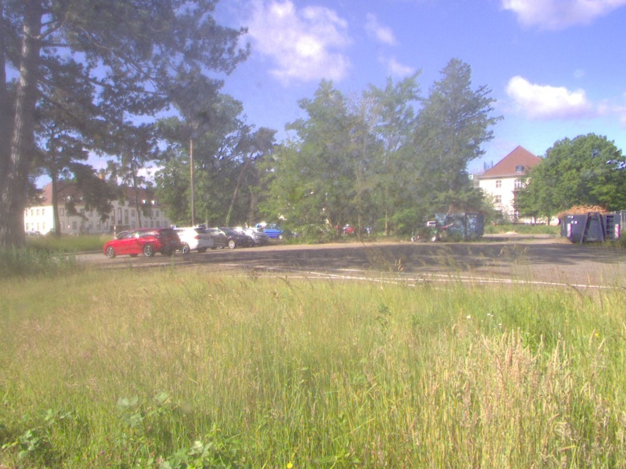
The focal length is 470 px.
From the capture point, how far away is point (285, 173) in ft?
111

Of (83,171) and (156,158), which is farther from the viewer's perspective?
(83,171)

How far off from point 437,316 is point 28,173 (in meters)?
12.7

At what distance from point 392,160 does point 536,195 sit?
65293mm

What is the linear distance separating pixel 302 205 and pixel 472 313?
25187mm

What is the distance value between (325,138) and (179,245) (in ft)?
37.5

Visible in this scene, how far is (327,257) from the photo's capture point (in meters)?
17.0

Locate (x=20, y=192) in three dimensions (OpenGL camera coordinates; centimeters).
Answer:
(-846, 116, -1278)

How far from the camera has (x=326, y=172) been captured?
35343 millimetres

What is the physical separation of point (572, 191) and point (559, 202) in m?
2.03

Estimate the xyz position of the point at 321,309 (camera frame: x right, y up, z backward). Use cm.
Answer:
(9, -84, -547)

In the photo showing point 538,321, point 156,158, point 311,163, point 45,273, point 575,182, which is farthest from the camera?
point 575,182

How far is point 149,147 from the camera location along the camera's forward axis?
1703 centimetres

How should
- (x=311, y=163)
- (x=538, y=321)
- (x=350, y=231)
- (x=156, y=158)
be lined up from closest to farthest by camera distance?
1. (x=538, y=321)
2. (x=156, y=158)
3. (x=311, y=163)
4. (x=350, y=231)

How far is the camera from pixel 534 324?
4.38 metres

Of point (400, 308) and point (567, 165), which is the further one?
point (567, 165)

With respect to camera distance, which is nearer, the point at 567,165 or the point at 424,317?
the point at 424,317

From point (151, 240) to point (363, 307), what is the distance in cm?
1865

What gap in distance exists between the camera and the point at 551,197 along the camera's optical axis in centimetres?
7347

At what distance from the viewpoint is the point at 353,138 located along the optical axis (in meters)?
30.5

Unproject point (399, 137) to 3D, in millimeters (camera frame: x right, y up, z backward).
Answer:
(5403, 5957, -30846)

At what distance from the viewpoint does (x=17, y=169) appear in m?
12.7

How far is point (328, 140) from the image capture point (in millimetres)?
29328
